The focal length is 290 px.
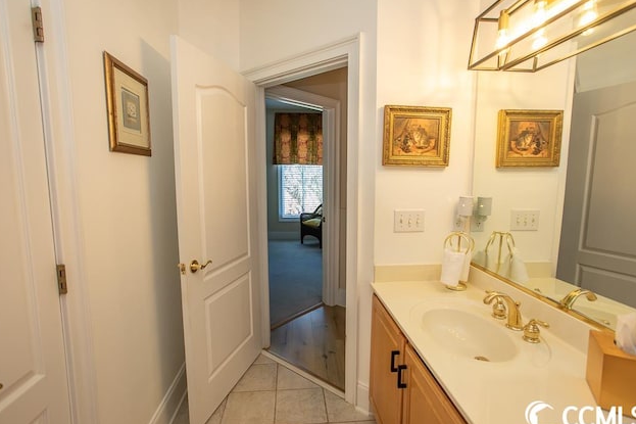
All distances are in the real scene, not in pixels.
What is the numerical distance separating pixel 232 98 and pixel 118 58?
0.62 metres

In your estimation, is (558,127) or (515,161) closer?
(558,127)

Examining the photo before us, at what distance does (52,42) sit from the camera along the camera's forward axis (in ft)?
3.00

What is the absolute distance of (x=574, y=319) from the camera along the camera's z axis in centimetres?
97

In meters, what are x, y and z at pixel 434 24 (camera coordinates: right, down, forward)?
(0.59, -0.95, 1.47)

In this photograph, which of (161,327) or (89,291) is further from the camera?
(161,327)

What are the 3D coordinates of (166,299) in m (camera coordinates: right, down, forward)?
(-0.87, 0.51, 1.68)

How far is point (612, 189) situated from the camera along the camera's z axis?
2.95 feet

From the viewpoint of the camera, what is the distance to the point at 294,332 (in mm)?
2663

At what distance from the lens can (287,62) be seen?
184 cm

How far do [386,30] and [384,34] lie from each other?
0.07ft

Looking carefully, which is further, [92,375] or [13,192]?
[92,375]

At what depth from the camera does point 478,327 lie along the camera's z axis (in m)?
1.19

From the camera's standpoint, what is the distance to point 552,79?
1.14 m

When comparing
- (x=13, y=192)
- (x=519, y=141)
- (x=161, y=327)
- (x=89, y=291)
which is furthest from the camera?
(x=161, y=327)

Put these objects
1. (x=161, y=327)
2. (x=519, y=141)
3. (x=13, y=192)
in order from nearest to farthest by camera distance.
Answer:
(x=13, y=192)
(x=519, y=141)
(x=161, y=327)

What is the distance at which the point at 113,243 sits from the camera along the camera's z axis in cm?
121

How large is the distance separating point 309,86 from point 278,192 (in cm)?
407

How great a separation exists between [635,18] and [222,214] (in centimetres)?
181

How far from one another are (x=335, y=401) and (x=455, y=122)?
1790 millimetres

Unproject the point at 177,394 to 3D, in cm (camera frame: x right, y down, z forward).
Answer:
(-84, 110, 175)

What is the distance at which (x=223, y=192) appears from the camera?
5.61 feet

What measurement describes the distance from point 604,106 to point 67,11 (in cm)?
177
